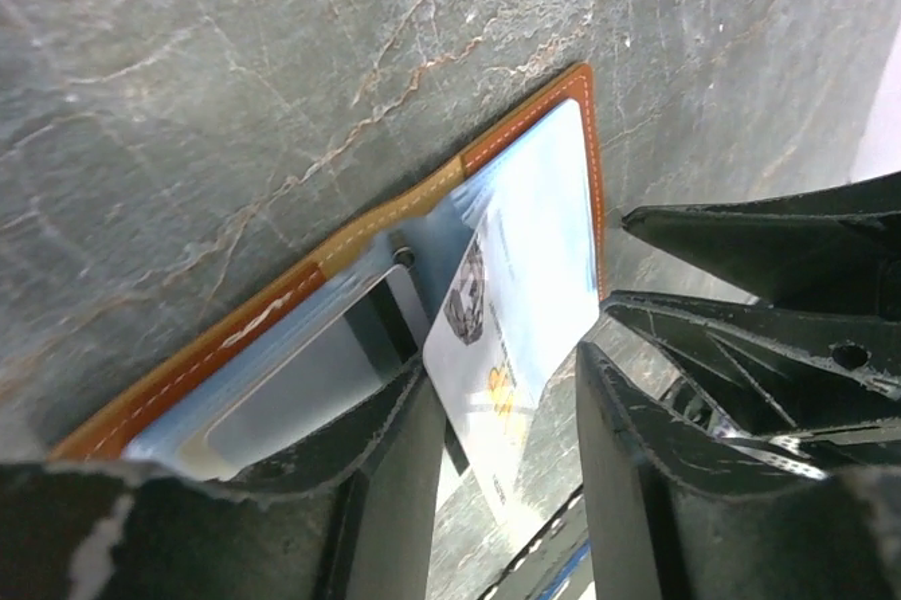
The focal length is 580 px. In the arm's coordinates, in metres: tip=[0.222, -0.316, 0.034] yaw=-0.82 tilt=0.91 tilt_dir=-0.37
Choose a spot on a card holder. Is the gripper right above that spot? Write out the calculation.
Card holder: pixel (98, 442)
Spot straight below the gripper: (457, 329)
Offset right in the picture ≈ -0.081 m
Offset up in the picture ≈ 0.016 m, after correcting for the viewing angle (in raw pixels, the point is below the landing spot)
Picture right, in the arm's axes = (cos(yaw), sin(yaw)) = (cos(-0.82), sin(-0.82)) = (0.682, -0.731)
Picture up, in the arm's axes = (-sin(yaw), cos(yaw)) = (0.731, 0.682)
Move = offset right × picture right + offset up × picture up = -0.081 × (0.682, -0.731) + 0.016 × (0.731, 0.682) = (-0.044, 0.070) m
Goal = tip + move = (0.222, -0.316) + (-0.044, 0.070) = (0.178, -0.246) m
Length of the move = √((-0.044)² + 0.070²) = 0.083 m
Lined up (within 0.02 m)? 0.083 ≥ 0.02, so no
